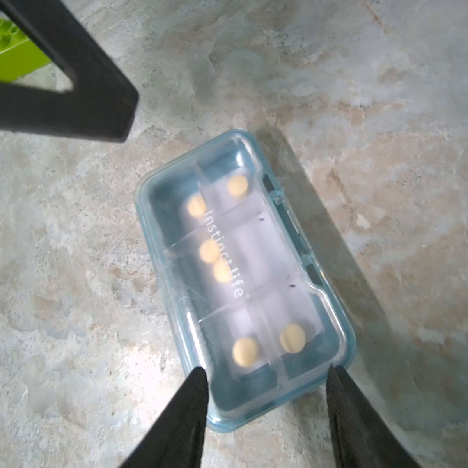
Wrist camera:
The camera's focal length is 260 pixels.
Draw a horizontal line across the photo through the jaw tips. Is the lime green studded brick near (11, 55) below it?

No

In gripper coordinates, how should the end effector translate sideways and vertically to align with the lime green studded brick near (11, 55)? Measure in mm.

Left by 196 millimetres, up by 111 millimetres

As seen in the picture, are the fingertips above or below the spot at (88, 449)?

Above

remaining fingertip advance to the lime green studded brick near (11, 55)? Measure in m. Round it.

0.18 metres

